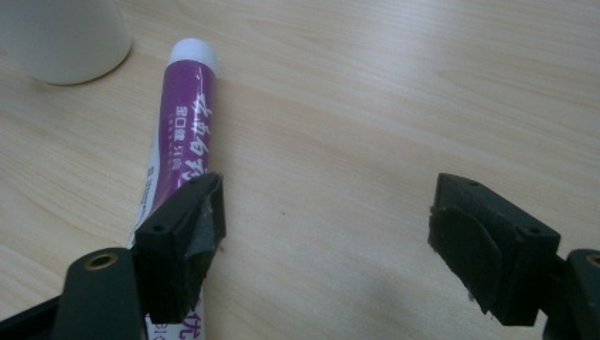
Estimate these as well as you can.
Prompt: Quick one: depth of the white cup seen at (64, 36)?
Response: 17.4 cm

Prompt: Based on this photo, what's the distance between the white cup seen at (64, 36) and the surface at (276, 105)?
Response: 12.7 cm

Prompt: How far is the surface at (255, 271) from where the picture was taken?
Response: 13.3 cm

Prompt: Along the viewing direction, how far away is the surface at (511, 285)?
Response: 6.6 cm

